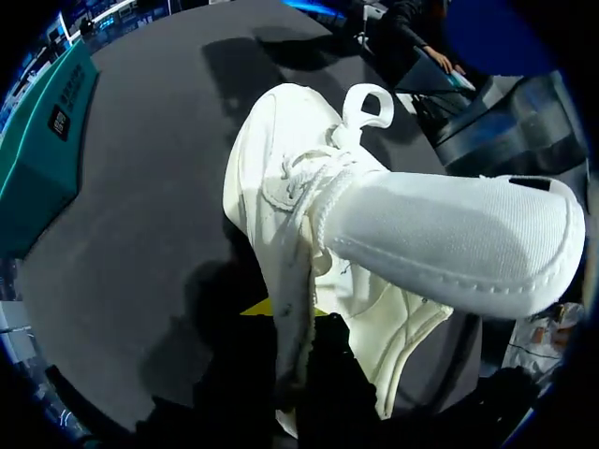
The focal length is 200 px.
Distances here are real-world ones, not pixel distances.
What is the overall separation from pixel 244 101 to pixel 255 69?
0.086m

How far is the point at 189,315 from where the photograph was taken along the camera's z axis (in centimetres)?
17.5

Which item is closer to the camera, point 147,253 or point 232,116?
point 147,253

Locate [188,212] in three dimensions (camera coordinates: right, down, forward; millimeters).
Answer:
(-114, -12, 194)

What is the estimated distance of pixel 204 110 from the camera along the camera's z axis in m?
0.220

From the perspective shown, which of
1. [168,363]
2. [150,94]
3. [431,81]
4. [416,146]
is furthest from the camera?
[431,81]

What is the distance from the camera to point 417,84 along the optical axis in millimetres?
721

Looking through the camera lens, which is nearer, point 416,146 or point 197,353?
point 197,353

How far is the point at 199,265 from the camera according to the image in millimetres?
188

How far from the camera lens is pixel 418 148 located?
0.962ft

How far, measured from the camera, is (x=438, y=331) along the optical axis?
236 millimetres

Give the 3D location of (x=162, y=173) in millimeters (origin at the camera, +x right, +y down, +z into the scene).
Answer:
(-156, -60, 194)

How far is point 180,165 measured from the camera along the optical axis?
0.201 meters

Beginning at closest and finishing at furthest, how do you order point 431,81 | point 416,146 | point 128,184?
point 128,184
point 416,146
point 431,81

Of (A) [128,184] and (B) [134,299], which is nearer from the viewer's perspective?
(B) [134,299]

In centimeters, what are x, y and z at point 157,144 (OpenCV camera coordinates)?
(-17.6, -10.3, 19.8)

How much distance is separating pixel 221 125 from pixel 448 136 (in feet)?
2.407

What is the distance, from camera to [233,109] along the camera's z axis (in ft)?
0.749

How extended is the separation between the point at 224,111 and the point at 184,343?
0.957 ft

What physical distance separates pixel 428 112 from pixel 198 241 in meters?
1.040

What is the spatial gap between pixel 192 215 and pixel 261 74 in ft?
0.811

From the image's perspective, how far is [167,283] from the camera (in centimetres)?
17.5

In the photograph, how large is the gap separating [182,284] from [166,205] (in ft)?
0.294
